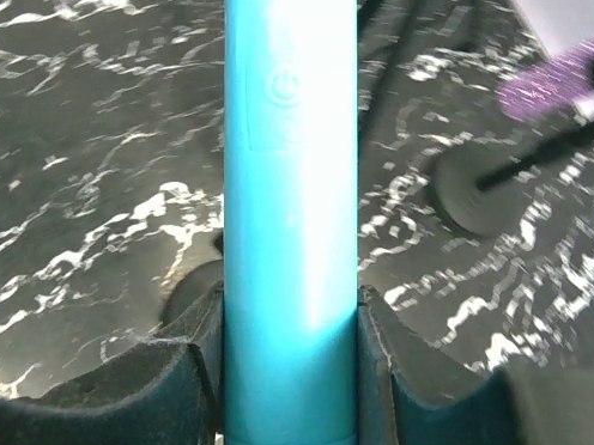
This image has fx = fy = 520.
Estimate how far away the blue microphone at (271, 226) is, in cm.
12.2
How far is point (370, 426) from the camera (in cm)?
9.4
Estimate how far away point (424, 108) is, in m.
0.57
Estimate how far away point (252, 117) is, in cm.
11.6
